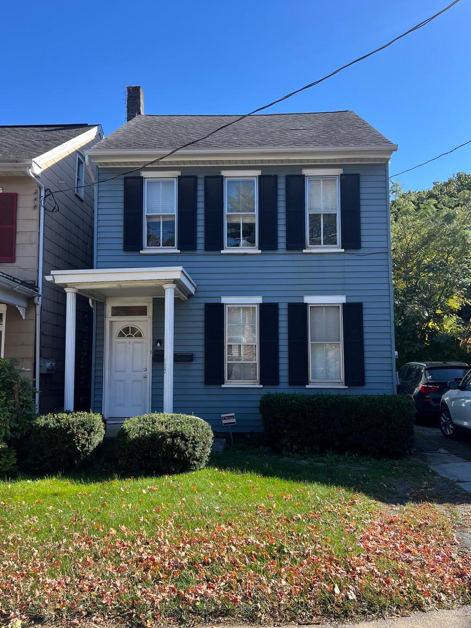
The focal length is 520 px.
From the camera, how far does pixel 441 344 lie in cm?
1793

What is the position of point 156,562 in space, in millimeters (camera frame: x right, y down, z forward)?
(-673, 2125, 4422)

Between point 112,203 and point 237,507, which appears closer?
point 237,507

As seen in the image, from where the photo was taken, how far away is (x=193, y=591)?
155 inches

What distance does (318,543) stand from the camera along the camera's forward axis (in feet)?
15.5

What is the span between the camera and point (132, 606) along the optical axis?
3798 mm

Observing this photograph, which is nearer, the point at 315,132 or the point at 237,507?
the point at 237,507

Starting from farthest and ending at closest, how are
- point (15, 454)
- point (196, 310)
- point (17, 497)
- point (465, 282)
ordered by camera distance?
point (465, 282), point (196, 310), point (15, 454), point (17, 497)

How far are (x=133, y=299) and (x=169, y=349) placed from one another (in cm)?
226

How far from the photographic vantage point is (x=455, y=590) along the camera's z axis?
3967 millimetres

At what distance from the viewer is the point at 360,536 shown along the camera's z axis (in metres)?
4.92

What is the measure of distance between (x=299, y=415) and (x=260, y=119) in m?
8.13

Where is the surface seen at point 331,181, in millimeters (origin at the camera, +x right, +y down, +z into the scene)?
(2147, -2946, 11597)

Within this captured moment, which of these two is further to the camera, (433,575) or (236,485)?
(236,485)

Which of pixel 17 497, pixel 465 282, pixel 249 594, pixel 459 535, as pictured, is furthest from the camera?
pixel 465 282

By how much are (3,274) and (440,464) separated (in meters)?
8.49

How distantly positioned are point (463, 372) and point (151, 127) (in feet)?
31.9

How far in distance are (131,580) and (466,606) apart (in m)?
2.59

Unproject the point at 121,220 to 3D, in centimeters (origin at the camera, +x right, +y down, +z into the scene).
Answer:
(-253, -208, 1162)

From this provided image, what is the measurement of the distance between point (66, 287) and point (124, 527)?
5714 millimetres

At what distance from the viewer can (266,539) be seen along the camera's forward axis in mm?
4845

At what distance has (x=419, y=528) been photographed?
5.29 m

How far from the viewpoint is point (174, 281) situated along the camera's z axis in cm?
976
